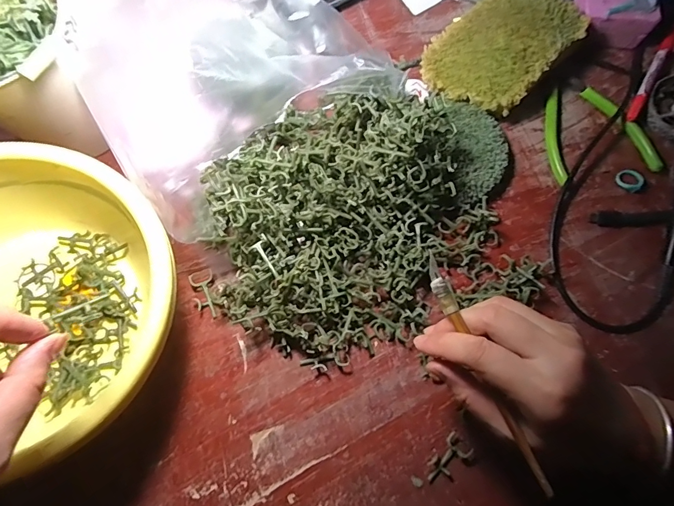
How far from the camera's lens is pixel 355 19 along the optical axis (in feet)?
1.45

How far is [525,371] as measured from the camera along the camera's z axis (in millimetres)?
232

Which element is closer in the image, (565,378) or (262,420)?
(565,378)

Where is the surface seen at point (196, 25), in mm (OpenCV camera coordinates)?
(-130, -210, 383)

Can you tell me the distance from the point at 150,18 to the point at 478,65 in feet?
0.98

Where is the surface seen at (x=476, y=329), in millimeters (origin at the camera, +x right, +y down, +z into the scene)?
(88, 48, 260)

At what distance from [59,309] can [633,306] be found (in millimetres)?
482

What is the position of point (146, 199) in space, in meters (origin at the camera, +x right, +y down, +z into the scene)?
(-0.146, -0.041, 0.318)

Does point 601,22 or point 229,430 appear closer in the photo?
point 229,430

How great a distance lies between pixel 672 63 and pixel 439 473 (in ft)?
1.50

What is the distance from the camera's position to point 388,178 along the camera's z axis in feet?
1.10

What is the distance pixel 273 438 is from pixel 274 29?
0.36 metres

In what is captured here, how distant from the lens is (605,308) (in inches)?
14.13

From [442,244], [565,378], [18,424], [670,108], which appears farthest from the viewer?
[670,108]

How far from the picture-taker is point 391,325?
349 millimetres

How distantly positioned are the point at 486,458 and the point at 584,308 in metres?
0.15

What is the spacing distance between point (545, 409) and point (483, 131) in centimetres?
25.1

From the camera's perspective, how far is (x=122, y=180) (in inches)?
12.48

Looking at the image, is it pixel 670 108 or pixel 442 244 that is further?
pixel 670 108

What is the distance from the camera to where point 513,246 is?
0.37m

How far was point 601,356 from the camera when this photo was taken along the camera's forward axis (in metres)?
0.35

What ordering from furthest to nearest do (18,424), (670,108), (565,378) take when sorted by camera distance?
(670,108)
(565,378)
(18,424)

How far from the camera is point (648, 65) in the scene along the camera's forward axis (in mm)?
413
